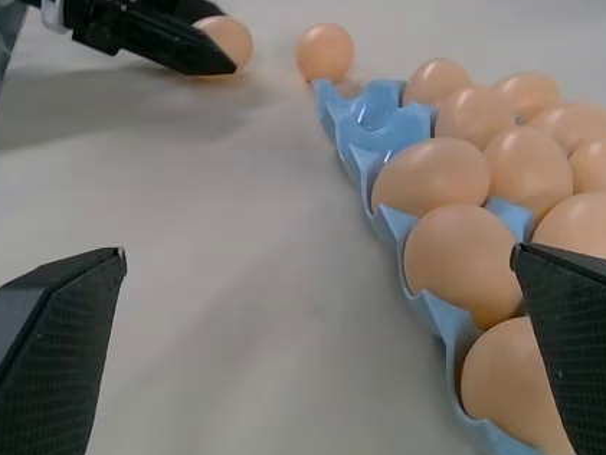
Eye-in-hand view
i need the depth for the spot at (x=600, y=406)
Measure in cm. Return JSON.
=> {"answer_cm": 7.8}
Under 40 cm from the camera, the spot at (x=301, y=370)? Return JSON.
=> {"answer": true}
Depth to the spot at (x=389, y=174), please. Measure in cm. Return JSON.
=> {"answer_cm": 23.0}
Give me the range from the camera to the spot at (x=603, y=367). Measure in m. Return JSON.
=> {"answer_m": 0.077}
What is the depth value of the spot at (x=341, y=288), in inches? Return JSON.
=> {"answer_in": 9.1}
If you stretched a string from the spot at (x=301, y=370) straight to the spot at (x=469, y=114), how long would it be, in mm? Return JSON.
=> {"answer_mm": 156}
